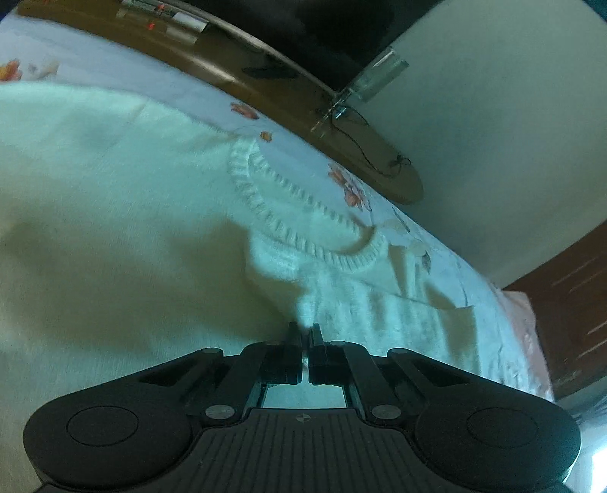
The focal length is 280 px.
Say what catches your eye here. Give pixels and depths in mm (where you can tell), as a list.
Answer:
- wooden door (569, 310)
- cream knitted sweater (113, 197): 109 mm

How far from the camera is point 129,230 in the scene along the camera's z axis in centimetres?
10.9

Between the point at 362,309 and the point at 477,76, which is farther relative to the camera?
the point at 477,76

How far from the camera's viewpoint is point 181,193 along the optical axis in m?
0.137

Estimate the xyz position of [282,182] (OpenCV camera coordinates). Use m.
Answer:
(-0.016, -0.060, 0.207)

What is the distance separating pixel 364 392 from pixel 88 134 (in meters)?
0.177

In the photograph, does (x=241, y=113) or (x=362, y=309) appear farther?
(x=241, y=113)

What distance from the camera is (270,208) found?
0.183 m

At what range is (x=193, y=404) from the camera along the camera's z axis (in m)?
0.065

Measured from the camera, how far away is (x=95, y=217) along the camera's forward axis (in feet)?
0.327

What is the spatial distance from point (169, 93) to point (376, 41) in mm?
572

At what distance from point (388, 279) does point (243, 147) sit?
0.163 meters

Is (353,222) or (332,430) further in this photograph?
(353,222)

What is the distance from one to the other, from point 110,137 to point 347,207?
20.4 centimetres

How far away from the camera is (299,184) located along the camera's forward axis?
0.224m

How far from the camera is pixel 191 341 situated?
0.359ft

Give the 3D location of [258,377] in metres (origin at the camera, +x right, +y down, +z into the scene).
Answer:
(-0.013, 0.034, 0.079)

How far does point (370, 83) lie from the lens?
27.78 inches
